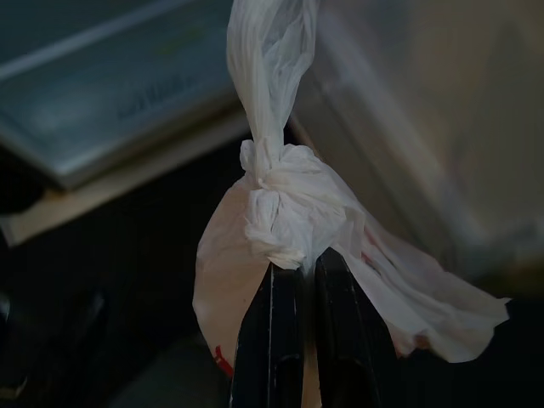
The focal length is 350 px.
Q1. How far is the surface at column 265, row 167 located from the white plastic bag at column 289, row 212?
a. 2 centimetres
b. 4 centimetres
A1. a. 2 centimetres

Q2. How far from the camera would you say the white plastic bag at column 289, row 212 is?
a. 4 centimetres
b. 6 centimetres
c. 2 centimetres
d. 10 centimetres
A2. d. 10 centimetres

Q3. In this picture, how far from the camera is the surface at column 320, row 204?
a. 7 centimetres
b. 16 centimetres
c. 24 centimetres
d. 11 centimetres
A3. d. 11 centimetres

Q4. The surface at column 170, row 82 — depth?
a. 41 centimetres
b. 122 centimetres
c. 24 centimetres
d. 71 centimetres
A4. d. 71 centimetres

